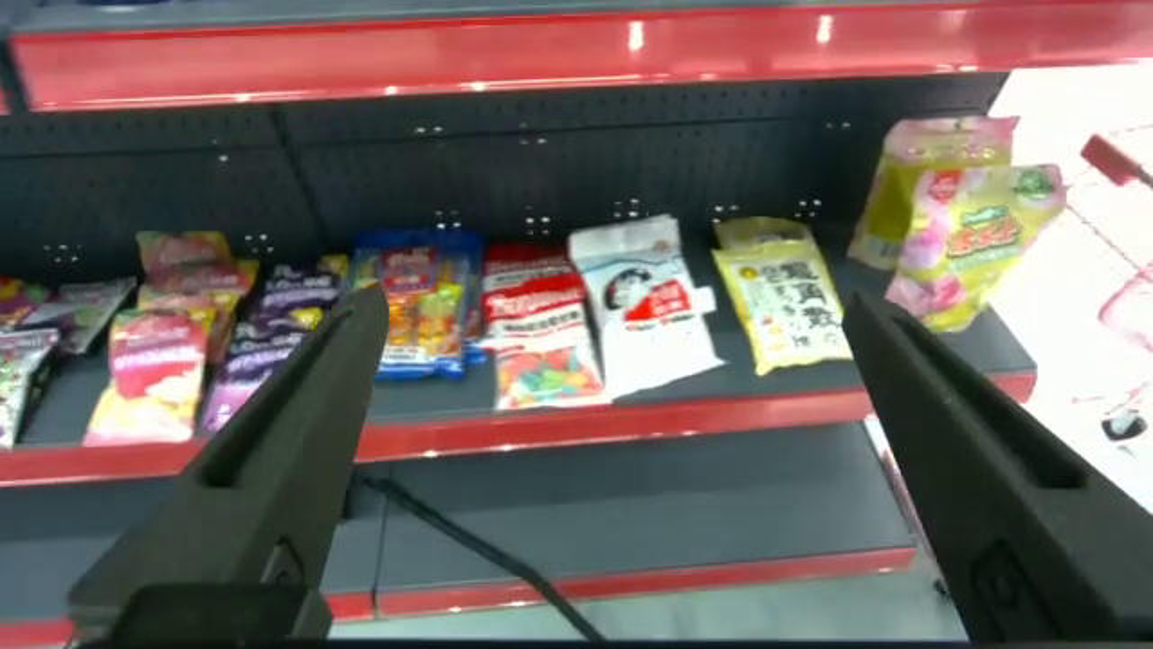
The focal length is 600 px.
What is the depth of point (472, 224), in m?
0.799
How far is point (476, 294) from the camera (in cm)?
73.7
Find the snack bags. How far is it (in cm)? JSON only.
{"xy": [539, 352], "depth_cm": 66.6}
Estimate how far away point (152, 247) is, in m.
0.778
